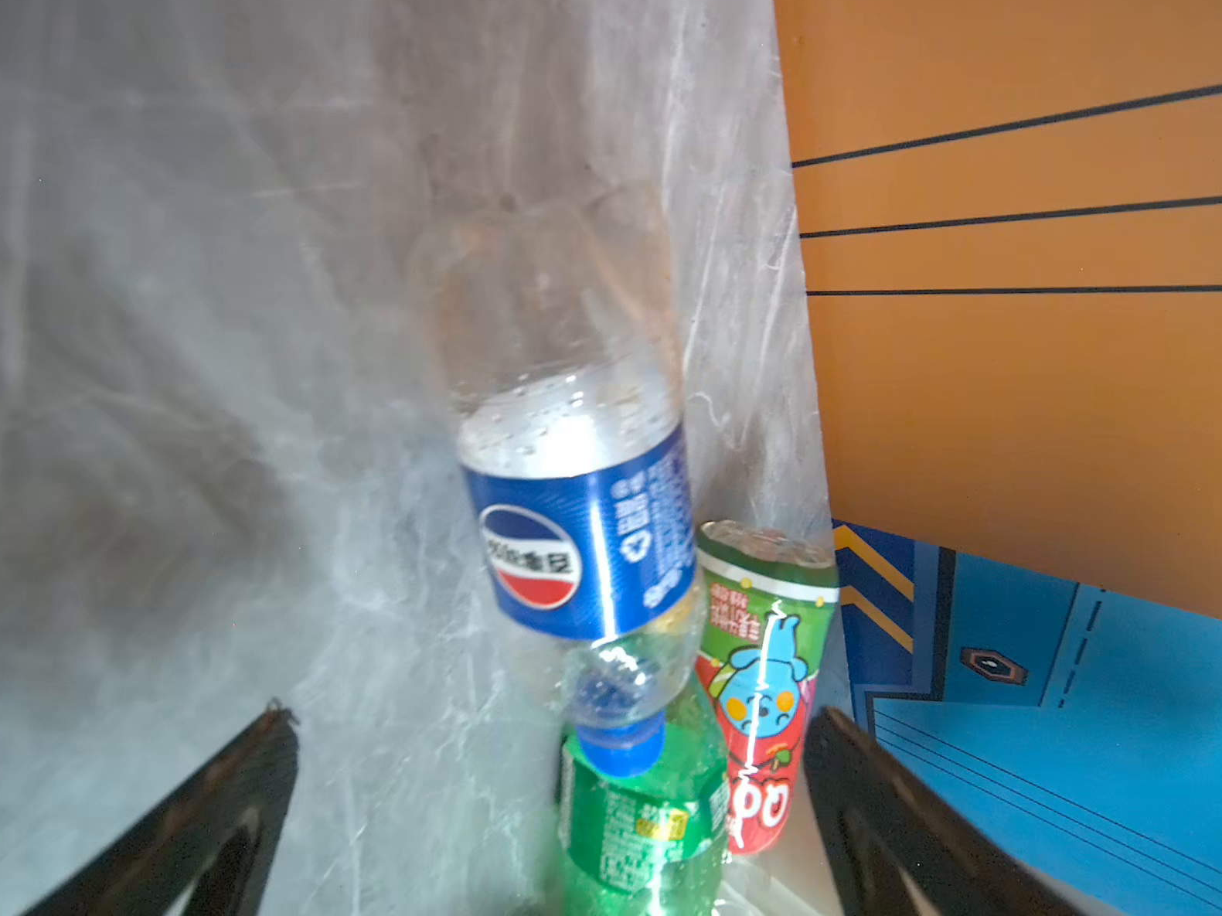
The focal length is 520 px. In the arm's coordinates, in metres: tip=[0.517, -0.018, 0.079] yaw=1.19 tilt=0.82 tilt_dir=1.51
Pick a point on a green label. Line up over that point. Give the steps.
Green label: at (625, 833)
Where the gripper would land: (375, 609)
Offset right in the image ≈ 0.063 m
Offset up in the image ≈ -0.090 m
Image right, in the arm's axes = (cos(yaw), sin(yaw)) = (cos(1.19), sin(1.19)) = (0.372, 0.928)
Image up, in the arm's axes = (-sin(yaw), cos(yaw)) = (-0.928, 0.372)
Move = offset right × image right + offset up × image up = 0.063 × (0.372, 0.928) + (-0.090) × (-0.928, 0.372) = (0.107, 0.025) m
Goal = tip + move = (0.517, -0.018) + (0.107, 0.025) = (0.624, 0.007) m
Length of the move = √(0.107² + 0.025²) = 0.110 m
Lined up before moving (within 0.02 m)? 0.110 ≥ 0.02, so no
